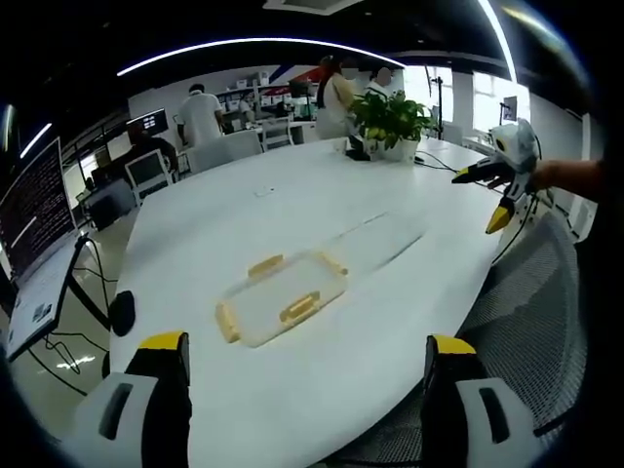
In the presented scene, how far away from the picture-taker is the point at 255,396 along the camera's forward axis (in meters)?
0.17

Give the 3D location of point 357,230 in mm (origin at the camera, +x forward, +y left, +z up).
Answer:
(410, -97, 20)

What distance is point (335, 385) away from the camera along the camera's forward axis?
0.18 meters

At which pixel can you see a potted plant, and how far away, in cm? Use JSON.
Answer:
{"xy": [390, 123], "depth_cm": 71.0}

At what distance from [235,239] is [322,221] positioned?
19.0cm

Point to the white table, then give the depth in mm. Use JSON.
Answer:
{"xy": [234, 219], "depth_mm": 489}

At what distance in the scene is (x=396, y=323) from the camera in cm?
23.7

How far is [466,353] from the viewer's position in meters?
0.07

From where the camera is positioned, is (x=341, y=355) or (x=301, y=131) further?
(x=301, y=131)

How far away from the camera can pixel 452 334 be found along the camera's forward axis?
0.668 ft

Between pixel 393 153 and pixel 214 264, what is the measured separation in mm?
819

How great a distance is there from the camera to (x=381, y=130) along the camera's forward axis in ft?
2.33

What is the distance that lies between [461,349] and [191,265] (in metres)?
0.42

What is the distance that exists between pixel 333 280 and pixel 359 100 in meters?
0.85

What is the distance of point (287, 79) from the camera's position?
504.0 centimetres

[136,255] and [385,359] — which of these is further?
[136,255]

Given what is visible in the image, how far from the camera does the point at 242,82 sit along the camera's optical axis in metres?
4.61

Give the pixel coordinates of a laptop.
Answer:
(34, 253)

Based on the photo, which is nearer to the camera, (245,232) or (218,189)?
(245,232)

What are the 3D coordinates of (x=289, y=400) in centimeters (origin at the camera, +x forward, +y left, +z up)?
(17.2, 2.2, -17.0)
